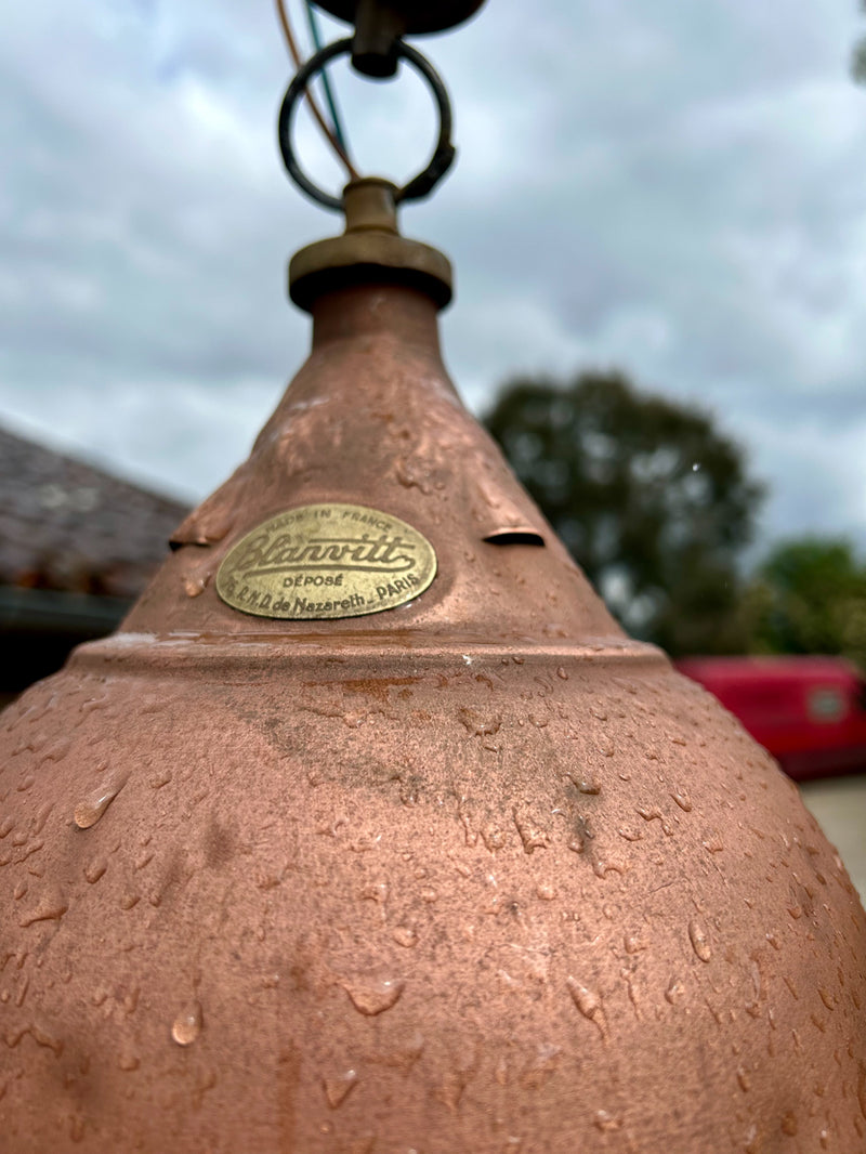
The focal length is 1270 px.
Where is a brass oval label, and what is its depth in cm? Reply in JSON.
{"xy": [327, 564], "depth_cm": 27.3}
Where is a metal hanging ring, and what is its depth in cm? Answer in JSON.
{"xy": [418, 180], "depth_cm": 32.9}
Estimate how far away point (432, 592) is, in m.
0.270
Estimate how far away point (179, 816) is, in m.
0.238
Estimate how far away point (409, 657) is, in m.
0.253
